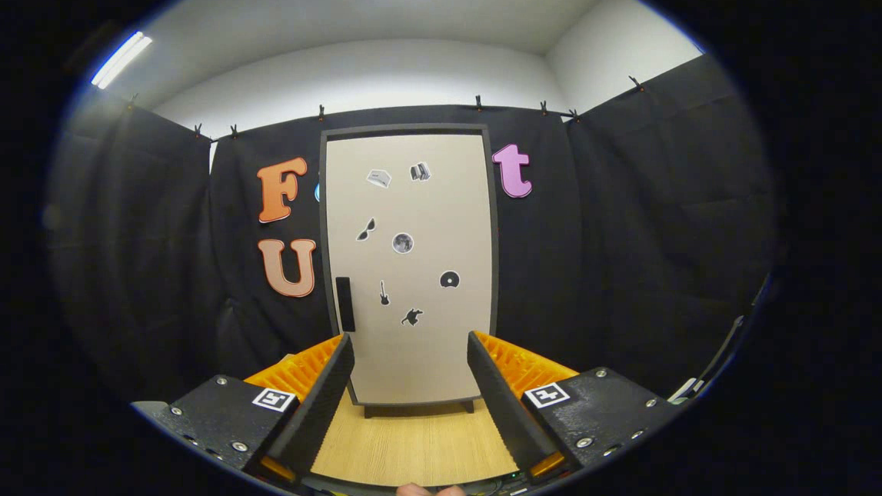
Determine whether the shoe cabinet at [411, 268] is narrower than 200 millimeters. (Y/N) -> N
